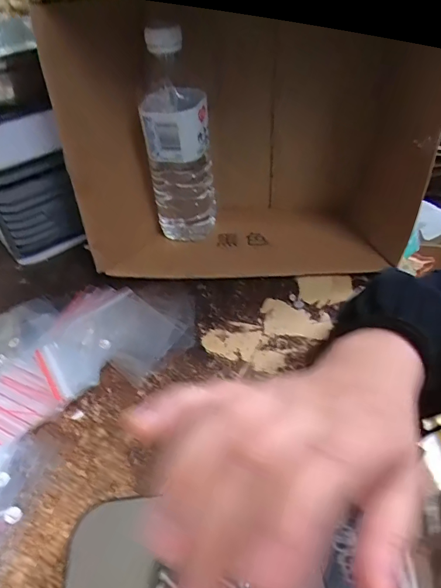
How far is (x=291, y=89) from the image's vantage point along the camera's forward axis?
0.283 metres

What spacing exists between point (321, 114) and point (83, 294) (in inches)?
11.61

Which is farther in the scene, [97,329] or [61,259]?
[61,259]

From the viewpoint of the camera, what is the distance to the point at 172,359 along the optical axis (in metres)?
0.389

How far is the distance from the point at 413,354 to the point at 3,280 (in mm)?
431

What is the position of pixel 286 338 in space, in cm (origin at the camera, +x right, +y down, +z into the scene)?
(6.2, 4.1, 39.9)

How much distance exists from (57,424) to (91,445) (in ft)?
0.119

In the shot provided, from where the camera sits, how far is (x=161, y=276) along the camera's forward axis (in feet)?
1.511

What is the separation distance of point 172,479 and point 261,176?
0.416m

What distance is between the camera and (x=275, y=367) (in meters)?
0.381

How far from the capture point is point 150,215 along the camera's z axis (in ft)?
1.568

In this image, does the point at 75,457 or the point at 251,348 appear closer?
the point at 75,457

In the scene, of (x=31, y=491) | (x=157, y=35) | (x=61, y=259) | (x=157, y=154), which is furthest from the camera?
(x=61, y=259)

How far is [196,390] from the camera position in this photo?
0.171 metres

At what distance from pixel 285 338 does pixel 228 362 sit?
5.9 cm

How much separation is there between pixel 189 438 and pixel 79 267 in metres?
0.391

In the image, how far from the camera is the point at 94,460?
0.323 m

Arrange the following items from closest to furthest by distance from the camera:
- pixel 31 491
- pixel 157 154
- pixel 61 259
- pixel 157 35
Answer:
pixel 31 491 → pixel 157 35 → pixel 157 154 → pixel 61 259

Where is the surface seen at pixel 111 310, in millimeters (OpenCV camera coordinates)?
(-109, 16, 429)

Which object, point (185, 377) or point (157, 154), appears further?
point (157, 154)

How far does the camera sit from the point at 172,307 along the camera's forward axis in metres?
0.436

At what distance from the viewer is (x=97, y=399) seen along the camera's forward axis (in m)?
0.362

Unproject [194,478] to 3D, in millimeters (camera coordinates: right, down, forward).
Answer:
(-8, 56, 131)
